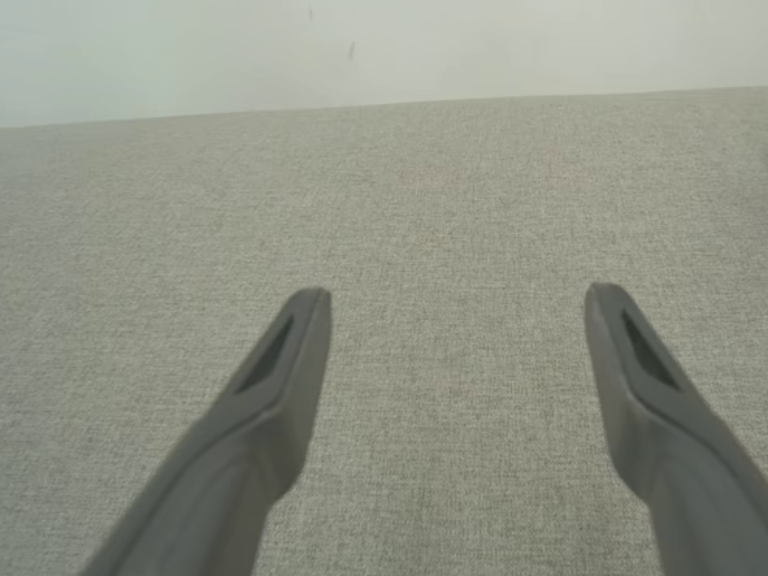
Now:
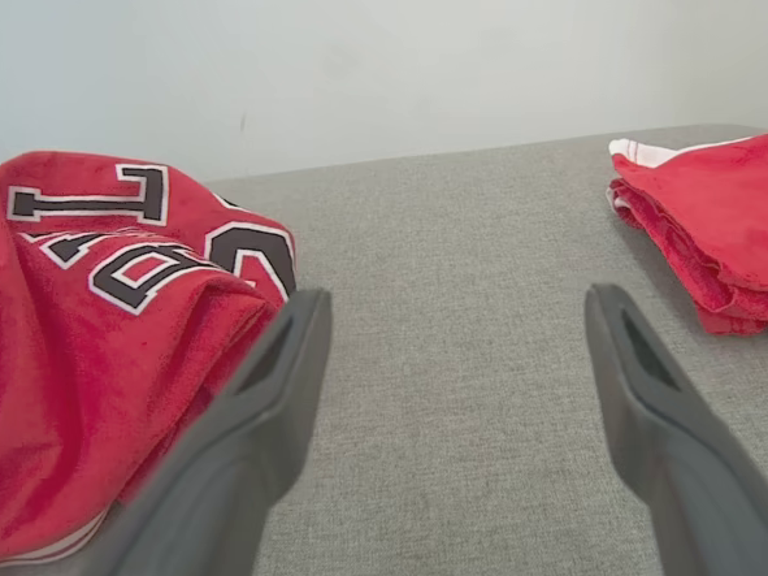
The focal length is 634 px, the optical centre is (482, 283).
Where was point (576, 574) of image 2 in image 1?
out of view
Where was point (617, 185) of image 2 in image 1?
out of view
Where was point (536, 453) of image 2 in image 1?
hidden
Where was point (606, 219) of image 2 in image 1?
out of view
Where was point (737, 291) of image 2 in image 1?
out of view
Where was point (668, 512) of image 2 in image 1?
on the gripper
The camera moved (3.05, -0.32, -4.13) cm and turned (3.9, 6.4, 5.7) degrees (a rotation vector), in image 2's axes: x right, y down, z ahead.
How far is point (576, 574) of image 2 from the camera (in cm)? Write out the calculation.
Same point in image 1: out of view, so can't triangulate
Depth by eye ≈ 21.0 cm
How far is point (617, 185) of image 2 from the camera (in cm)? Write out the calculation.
Same point in image 1: out of view, so can't triangulate
Depth by eye ≈ 36.3 cm
